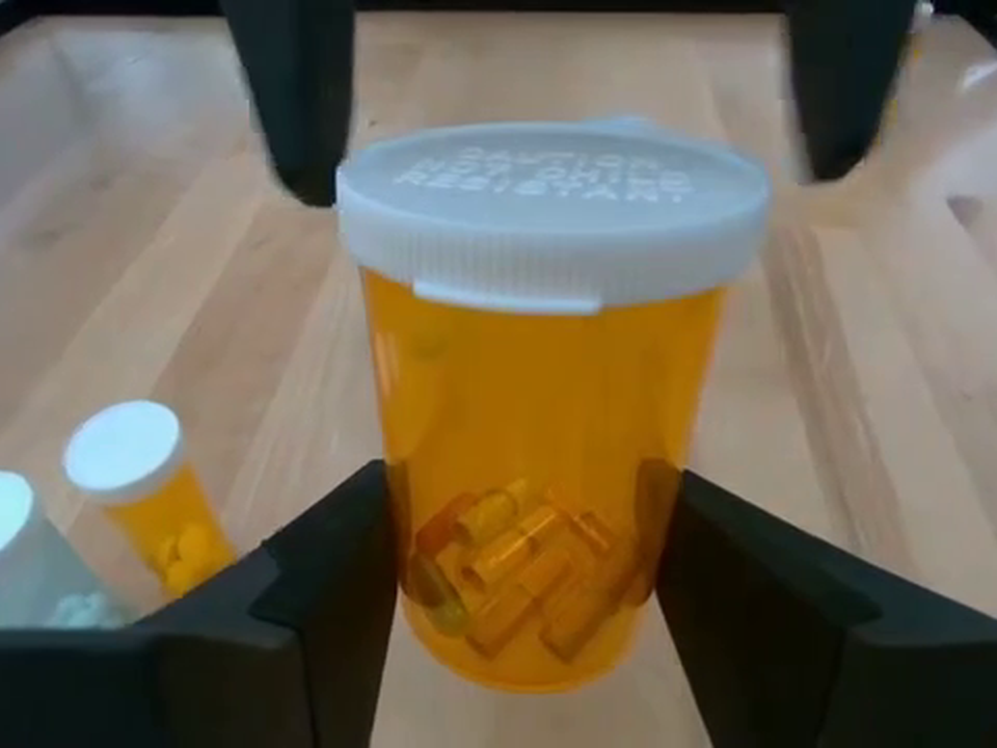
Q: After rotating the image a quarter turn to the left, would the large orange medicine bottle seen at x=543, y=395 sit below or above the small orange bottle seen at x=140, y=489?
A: above
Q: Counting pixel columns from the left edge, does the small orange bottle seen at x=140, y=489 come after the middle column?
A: no
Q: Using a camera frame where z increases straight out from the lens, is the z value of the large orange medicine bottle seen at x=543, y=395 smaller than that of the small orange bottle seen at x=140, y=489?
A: yes
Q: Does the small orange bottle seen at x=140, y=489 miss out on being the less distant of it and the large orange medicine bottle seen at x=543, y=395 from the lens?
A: yes
